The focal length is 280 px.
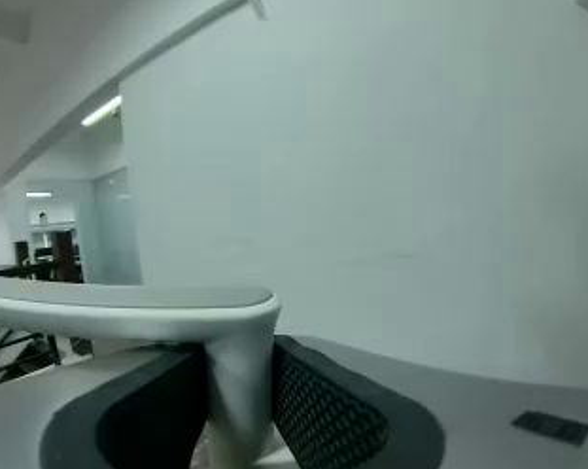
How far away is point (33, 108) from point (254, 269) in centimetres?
262.5

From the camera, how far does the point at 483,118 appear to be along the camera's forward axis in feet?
2.76

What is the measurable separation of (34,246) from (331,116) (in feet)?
17.14

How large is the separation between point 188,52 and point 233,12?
308mm

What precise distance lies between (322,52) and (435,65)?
1.373 ft

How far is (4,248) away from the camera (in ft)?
10.53

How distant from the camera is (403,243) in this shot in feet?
3.26

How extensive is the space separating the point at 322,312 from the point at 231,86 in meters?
1.04

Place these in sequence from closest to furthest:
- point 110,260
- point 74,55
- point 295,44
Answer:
point 295,44, point 74,55, point 110,260

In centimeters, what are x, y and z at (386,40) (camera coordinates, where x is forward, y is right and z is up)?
(89.6, 36.2, 68.1)

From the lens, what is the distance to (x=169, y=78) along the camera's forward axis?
124.9 cm

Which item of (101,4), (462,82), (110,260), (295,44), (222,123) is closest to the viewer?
(462,82)

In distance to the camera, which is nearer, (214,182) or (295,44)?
(295,44)

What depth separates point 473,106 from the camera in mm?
845

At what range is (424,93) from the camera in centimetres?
89.3

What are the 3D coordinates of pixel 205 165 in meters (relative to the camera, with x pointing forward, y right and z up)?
(1.240, -0.404, 0.317)

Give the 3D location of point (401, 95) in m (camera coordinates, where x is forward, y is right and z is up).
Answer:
(0.919, 0.389, 0.468)

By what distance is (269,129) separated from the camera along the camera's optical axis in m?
1.11

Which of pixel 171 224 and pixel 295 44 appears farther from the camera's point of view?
pixel 171 224

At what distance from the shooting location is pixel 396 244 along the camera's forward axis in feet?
3.29

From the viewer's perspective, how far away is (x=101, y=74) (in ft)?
4.48

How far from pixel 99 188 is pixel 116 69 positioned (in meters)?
3.72

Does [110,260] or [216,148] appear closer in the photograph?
[216,148]
